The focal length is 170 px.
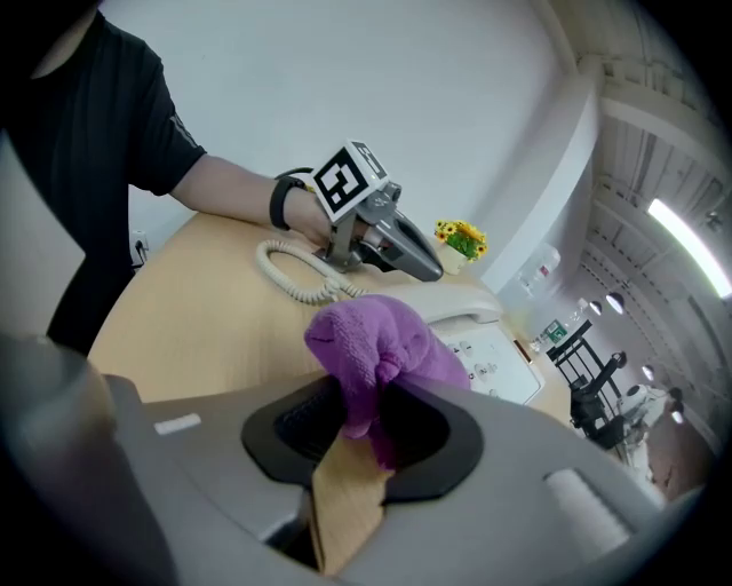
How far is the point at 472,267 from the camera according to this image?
111.0 cm

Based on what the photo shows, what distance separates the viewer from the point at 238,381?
96mm

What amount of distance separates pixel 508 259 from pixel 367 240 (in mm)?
1302

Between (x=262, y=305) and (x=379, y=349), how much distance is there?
5.01 inches

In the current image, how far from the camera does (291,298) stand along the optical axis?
17.6 cm

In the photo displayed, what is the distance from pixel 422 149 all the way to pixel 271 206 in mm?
801

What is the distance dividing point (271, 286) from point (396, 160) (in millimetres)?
794

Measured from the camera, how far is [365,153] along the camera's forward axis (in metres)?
0.166

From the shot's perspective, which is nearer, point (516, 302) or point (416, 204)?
point (416, 204)

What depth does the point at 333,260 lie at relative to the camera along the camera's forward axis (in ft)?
0.797

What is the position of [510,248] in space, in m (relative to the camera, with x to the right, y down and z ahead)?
(0.961, -0.269, 0.953)

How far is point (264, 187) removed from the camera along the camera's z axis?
8.16 inches

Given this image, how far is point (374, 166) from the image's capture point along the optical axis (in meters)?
0.172

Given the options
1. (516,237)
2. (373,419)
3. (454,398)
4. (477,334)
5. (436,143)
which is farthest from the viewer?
(516,237)

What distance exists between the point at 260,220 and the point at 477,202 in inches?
47.98

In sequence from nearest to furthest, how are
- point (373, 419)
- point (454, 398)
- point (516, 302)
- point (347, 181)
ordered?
point (454, 398)
point (373, 419)
point (347, 181)
point (516, 302)

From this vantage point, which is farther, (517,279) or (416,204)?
(517,279)

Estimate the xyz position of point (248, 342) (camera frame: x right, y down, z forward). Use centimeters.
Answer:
(-9.7, 4.4, 12.0)

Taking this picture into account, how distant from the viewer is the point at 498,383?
0.136 m

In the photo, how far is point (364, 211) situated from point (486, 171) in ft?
3.754

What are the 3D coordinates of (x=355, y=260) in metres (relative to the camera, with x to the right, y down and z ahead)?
(-0.018, -0.040, 0.237)

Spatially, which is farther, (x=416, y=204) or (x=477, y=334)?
(x=416, y=204)

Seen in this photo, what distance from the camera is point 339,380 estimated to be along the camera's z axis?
0.278 feet
